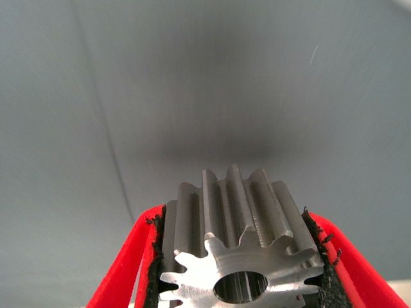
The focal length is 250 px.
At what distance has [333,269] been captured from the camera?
0.069 meters

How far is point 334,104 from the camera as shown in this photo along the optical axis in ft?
0.545

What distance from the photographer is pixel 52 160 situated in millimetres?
172

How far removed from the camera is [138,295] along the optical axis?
0.204 ft

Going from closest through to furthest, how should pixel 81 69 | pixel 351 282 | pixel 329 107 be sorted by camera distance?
pixel 351 282, pixel 81 69, pixel 329 107

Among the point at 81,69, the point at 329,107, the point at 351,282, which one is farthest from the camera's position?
the point at 329,107

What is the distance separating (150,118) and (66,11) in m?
0.070

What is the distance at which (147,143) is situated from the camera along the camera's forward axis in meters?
0.170

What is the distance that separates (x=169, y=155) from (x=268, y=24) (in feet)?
0.335

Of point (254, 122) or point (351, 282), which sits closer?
point (351, 282)

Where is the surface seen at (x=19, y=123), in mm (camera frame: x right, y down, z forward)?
(-120, -22, 157)

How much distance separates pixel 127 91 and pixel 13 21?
2.55 inches

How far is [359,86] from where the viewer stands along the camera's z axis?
161 millimetres

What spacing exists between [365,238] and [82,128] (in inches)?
10.35

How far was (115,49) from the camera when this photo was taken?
0.140 m

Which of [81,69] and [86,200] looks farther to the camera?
[86,200]

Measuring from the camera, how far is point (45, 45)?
0.136 metres

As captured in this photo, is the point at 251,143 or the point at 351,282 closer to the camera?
the point at 351,282

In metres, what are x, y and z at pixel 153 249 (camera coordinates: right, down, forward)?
(-0.016, 0.027, 0.072)

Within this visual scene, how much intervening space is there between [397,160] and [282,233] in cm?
17.9

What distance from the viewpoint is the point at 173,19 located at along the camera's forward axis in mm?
135

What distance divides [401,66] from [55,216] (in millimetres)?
268

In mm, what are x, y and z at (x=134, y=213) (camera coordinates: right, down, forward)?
(-60, 45, 201)
